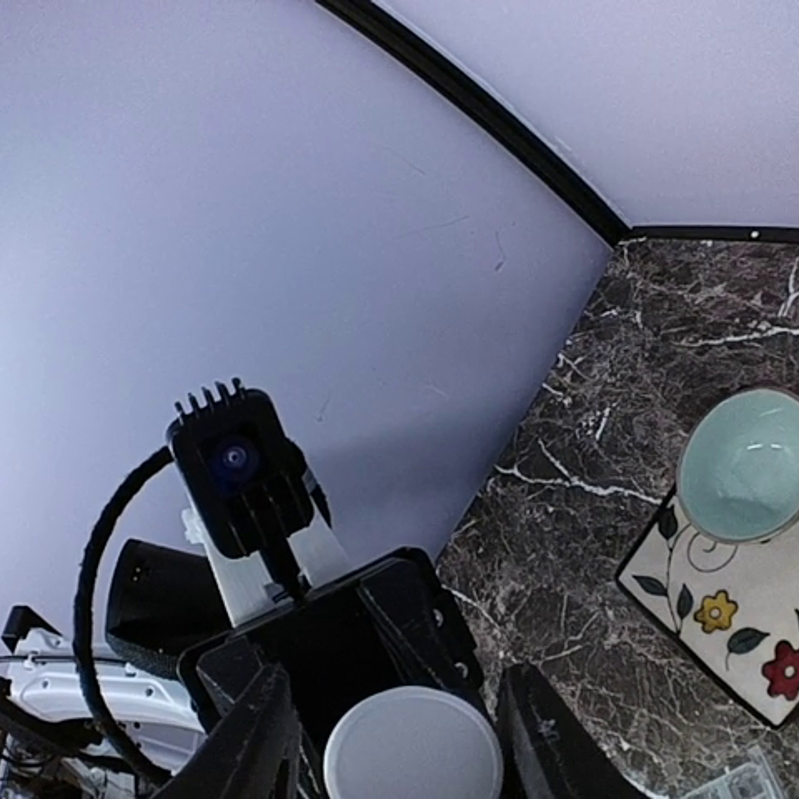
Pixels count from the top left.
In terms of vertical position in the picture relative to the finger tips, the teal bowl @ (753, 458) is further up.
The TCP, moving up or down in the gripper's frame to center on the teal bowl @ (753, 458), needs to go 11.5 cm down.
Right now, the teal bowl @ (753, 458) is 39.3 cm from the gripper tips.
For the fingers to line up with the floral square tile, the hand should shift 26.4 cm right.
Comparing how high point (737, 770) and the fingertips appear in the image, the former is lower.
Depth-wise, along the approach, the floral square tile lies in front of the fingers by 18.1 cm.
